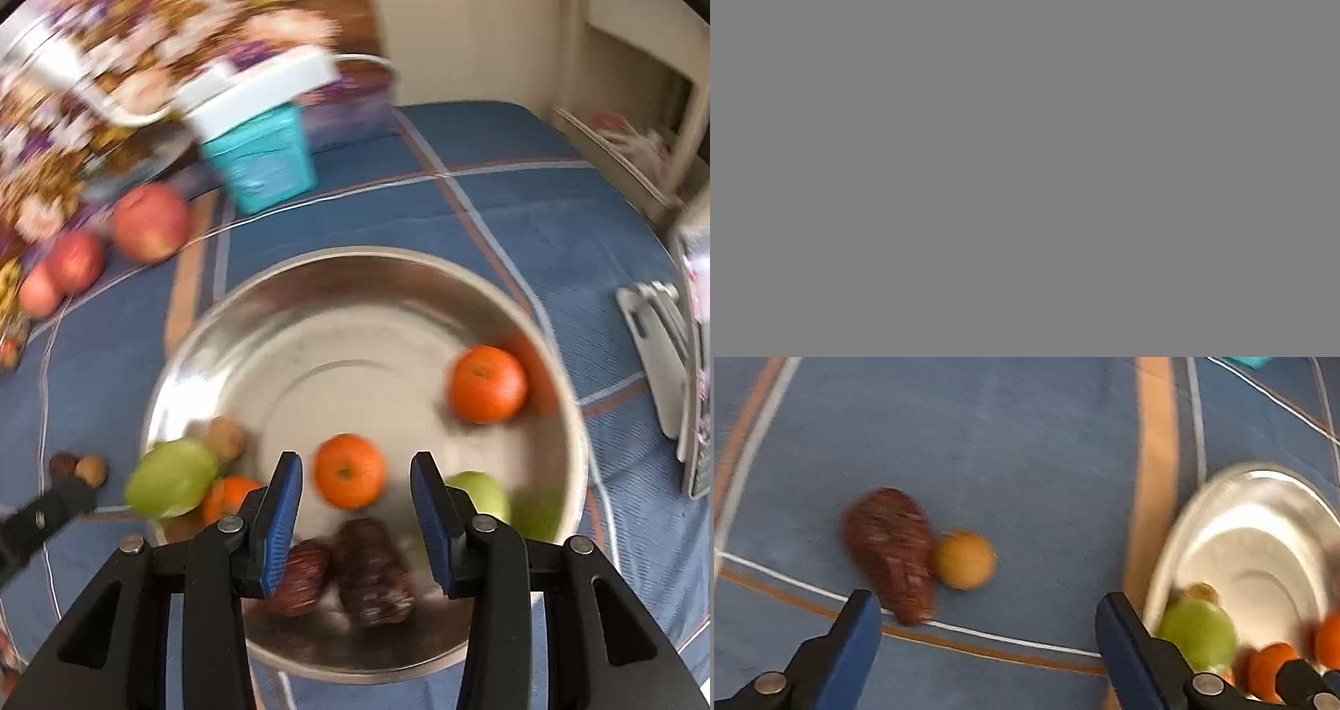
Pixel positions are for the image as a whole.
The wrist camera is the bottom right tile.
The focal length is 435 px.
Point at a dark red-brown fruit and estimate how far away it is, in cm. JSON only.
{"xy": [891, 551], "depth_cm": 16.1}
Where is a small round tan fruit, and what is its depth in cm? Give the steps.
Position in the image: (966, 560)
Endpoints: (932, 556), (996, 566)
Size in pixels = √((996 − 932)² + (566 − 556)²) = 65 px
Real size ≈ 2.7 cm
Depth = focal length × real size / size in pixels = 435 × 2.7 / 65 = 18.1 cm
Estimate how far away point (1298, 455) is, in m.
0.284
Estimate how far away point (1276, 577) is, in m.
0.238
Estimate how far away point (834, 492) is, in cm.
18.5
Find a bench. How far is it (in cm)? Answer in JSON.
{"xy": [905, 380], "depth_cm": 21.1}
